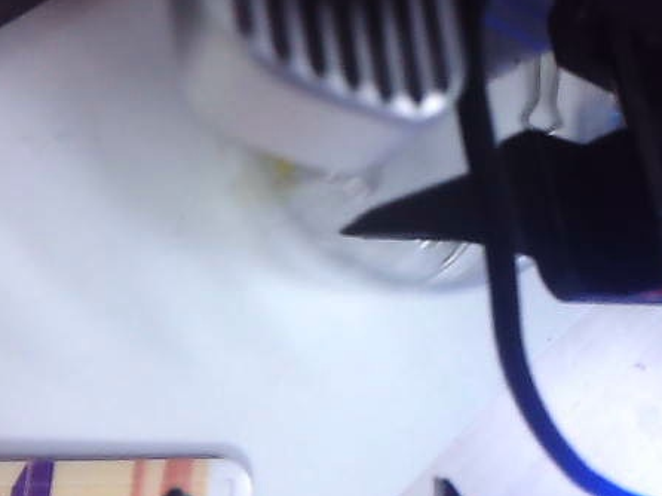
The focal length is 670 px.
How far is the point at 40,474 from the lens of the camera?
0.195m

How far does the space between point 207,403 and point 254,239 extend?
5.2 cm

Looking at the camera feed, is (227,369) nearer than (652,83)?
No

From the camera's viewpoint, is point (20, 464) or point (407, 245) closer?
point (20, 464)

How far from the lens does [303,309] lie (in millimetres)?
220

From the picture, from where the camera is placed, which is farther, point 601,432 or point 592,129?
point 601,432

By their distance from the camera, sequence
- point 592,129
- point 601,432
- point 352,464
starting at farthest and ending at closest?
1. point 601,432
2. point 592,129
3. point 352,464

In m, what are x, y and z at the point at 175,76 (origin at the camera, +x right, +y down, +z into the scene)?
(-0.048, -0.054, 0.215)

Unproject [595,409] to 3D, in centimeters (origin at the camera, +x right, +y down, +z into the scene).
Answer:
(12.3, 7.5, 30.7)

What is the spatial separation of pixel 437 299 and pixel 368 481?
6.4cm

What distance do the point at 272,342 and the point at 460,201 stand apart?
9.4 centimetres

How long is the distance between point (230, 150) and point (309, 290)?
0.169 feet

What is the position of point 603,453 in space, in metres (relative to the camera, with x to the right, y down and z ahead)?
(0.125, 0.095, 0.306)

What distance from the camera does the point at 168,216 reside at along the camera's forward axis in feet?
0.695

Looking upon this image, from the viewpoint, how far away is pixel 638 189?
0.380ft

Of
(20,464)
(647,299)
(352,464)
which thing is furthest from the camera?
(352,464)

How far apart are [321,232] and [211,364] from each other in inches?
2.13

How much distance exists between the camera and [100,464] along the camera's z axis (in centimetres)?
19.9

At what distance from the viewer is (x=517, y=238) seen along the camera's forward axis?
124mm

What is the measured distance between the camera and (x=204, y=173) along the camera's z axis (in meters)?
0.215

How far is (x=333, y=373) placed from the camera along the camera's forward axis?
0.727 feet

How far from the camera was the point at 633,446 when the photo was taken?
1.015ft

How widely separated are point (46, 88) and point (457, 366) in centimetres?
15.8
